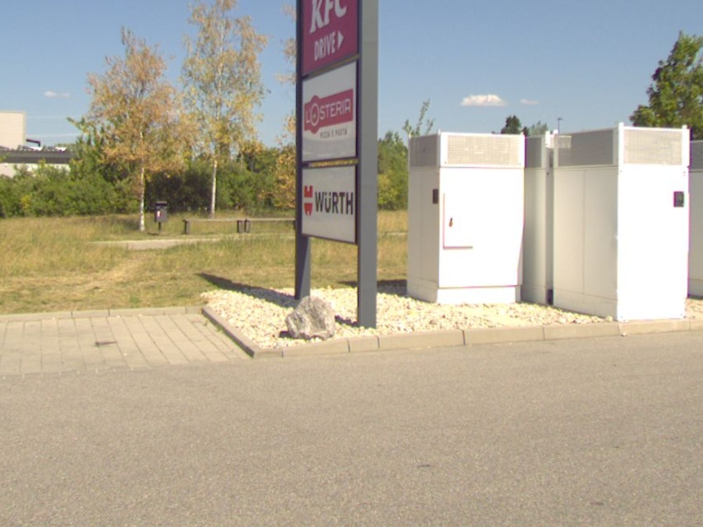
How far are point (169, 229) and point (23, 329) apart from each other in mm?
17962

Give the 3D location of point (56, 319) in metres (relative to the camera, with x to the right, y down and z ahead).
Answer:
(-3.69, 0.68, 10.07)

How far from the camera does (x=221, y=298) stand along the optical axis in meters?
11.7

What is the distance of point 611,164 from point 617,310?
5.48 ft

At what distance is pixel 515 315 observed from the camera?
1036cm

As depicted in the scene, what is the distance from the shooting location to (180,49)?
28.5 meters

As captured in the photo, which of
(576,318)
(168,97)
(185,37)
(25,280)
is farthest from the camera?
(185,37)

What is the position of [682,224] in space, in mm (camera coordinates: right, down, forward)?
(3942, -479, 10218)

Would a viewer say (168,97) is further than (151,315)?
Yes

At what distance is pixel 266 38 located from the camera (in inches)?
1204

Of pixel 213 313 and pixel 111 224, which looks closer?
pixel 213 313

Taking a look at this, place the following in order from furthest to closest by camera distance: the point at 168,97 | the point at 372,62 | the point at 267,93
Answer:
the point at 267,93 → the point at 168,97 → the point at 372,62

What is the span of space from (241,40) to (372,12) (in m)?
21.4

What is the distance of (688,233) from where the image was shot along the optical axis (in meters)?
10.2

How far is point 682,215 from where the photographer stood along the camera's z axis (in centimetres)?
1020

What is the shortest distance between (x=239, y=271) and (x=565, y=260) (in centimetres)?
662

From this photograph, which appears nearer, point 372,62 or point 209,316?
point 372,62

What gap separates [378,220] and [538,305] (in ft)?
10.7

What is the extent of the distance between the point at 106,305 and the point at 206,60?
20.3 meters

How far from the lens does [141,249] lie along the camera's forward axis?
65.8 feet

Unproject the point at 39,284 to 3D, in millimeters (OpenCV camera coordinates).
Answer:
(-5146, 353, 13222)

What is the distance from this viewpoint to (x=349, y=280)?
14.2 m

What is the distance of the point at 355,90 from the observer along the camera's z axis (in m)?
9.23
